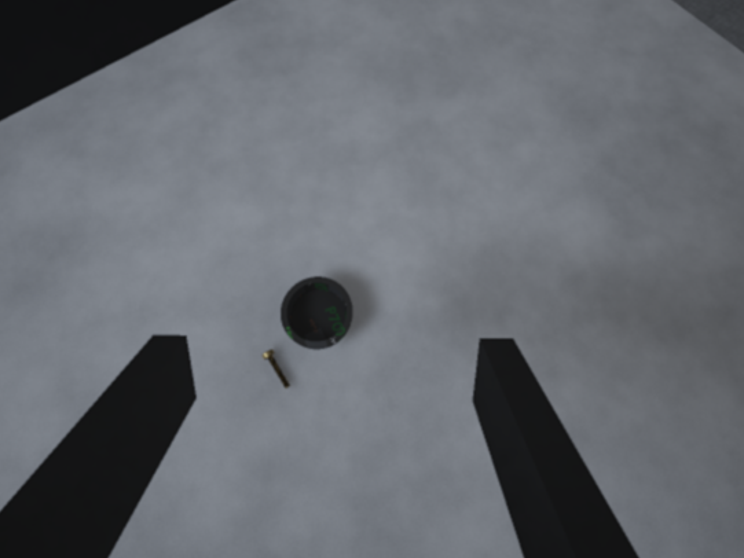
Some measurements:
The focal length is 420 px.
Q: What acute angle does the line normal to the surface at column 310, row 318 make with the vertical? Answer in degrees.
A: 0
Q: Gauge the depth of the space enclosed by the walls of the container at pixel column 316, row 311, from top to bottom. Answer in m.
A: 0.015
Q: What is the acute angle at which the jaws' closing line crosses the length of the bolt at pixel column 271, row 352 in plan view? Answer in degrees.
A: 55
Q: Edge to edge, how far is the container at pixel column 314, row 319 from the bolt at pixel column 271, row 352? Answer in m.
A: 0.014
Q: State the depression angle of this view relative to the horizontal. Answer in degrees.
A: 75
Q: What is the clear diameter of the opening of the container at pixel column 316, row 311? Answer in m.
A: 0.036
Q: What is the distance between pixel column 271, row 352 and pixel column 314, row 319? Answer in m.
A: 0.032
